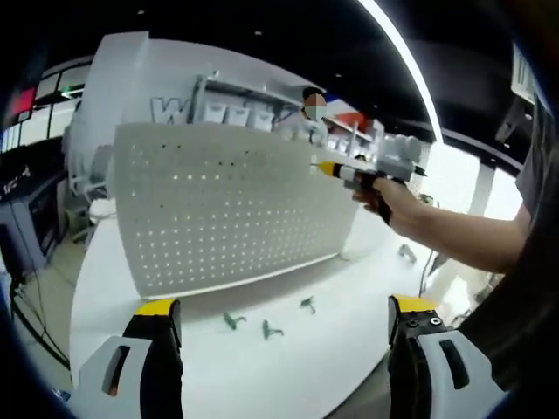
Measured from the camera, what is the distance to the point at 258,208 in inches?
15.69

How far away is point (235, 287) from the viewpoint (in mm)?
443

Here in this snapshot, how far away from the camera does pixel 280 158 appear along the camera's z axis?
38.0 cm

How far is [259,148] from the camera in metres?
0.343

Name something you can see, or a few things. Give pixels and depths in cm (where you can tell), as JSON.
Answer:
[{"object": "pegboard", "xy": [227, 204], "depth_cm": 35.3}, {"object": "ceiling strip light", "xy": [407, 60]}]

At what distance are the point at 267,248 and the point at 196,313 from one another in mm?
241

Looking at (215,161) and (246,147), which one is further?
(246,147)

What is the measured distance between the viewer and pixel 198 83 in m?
1.895

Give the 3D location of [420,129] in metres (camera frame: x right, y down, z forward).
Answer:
(3.939, -2.389, 3.779)

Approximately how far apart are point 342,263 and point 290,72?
3374mm

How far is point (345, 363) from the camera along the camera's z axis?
0.274m

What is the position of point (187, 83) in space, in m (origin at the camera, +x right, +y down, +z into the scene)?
(-1.314, -1.808, 1.855)

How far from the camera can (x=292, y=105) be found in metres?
2.601

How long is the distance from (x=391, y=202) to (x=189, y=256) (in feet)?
1.261

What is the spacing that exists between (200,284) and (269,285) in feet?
0.613

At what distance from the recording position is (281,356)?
11.18 inches

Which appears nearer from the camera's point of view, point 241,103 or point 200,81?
point 200,81

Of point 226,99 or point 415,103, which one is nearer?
point 226,99
